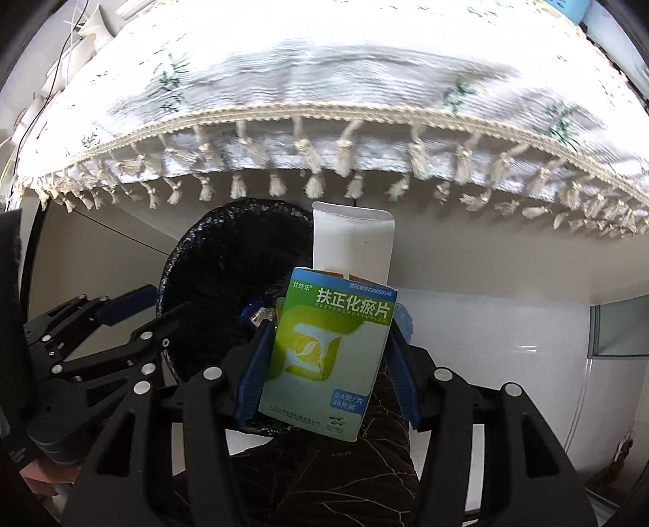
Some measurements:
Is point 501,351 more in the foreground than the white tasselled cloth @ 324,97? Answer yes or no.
No
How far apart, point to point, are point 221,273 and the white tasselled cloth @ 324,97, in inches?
~12.9 inches
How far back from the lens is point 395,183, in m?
Roughly 0.166 meters.
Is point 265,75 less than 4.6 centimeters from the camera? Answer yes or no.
No
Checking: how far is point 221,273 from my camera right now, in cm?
Somewhere near 36.2 centimeters.
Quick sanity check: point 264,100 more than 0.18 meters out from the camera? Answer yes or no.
No
